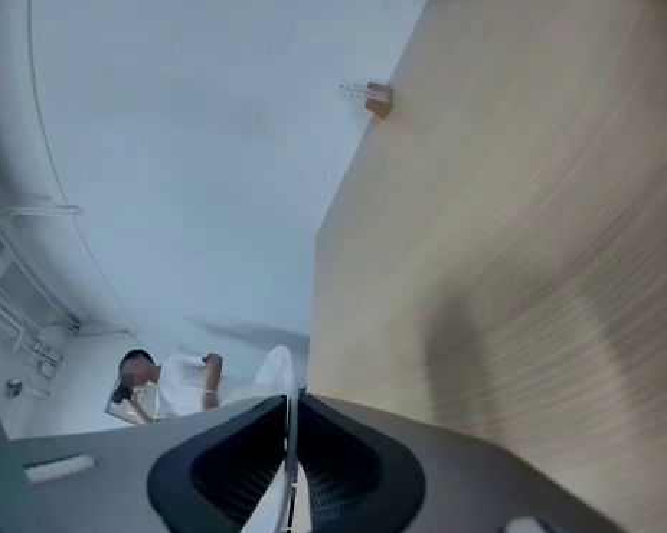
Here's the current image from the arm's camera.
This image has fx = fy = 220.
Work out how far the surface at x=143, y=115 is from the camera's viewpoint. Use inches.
20.8
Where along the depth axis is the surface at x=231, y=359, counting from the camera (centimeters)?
215.3
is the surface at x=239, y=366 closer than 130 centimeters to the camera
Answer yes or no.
no
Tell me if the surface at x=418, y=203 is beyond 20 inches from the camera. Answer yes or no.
no
